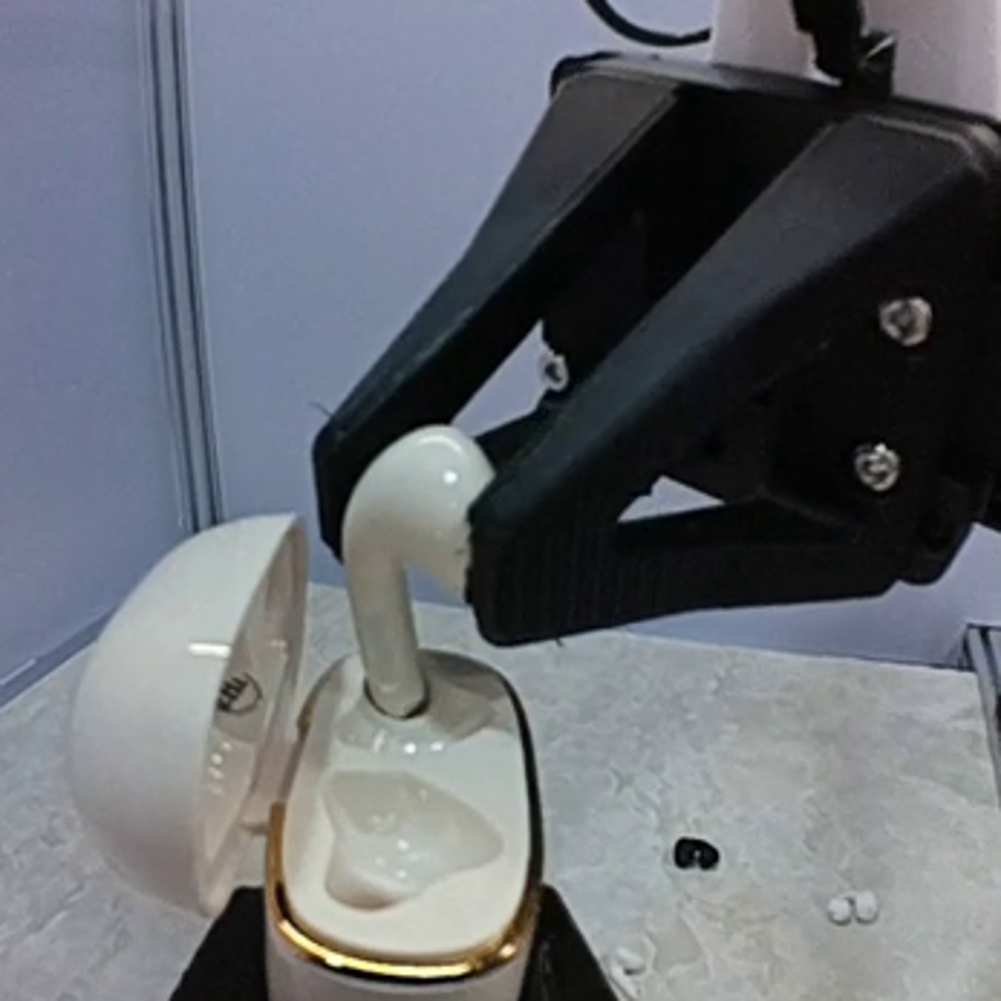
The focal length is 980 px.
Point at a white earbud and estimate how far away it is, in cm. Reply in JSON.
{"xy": [402, 503], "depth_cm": 9.5}
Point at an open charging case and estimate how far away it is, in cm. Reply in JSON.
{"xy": [396, 875], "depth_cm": 7.2}
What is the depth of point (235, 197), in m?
0.893
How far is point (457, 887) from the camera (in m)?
0.071
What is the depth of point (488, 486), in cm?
9.3
